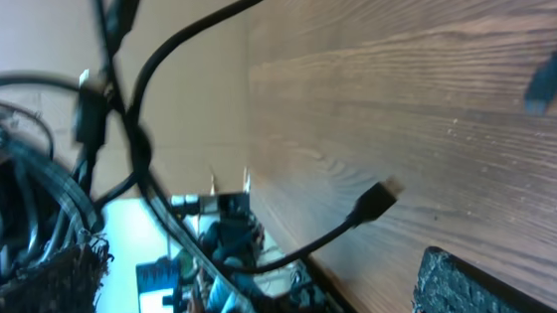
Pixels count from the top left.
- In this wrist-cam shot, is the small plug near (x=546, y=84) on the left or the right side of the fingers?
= right
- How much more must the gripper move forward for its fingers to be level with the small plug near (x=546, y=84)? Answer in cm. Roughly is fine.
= 14
